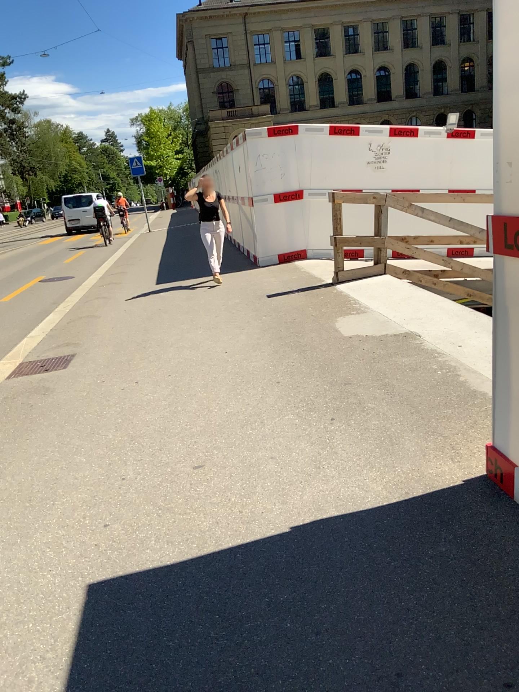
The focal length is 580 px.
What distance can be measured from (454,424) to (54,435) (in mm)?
2352

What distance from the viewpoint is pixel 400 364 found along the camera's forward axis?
394cm

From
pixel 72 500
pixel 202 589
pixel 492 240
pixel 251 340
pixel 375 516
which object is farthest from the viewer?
pixel 251 340

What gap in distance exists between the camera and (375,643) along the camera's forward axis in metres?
1.71

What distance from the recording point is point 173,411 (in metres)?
3.68

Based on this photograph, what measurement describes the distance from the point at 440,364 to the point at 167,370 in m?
2.01

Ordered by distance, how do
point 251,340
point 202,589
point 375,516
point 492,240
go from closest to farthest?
point 202,589 < point 492,240 < point 375,516 < point 251,340

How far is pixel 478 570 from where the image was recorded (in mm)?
1957

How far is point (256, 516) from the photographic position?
2443mm

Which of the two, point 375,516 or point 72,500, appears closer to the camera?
point 375,516

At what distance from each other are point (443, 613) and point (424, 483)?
0.78 m

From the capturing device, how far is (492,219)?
7.13 ft

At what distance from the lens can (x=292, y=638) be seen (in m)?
1.77

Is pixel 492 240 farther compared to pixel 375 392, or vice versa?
pixel 375 392

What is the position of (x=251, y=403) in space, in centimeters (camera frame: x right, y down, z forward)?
(-6, 37, 365)

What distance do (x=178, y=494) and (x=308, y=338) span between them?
2376 mm

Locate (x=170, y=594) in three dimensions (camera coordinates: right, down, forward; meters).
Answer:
(-0.32, 0.89, 2.04)

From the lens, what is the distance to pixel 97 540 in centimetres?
242

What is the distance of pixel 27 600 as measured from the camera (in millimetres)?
2115

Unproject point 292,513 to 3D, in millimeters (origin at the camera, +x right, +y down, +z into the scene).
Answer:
(133, 716, 2430)

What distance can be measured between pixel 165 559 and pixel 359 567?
75cm

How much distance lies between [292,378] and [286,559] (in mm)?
1921
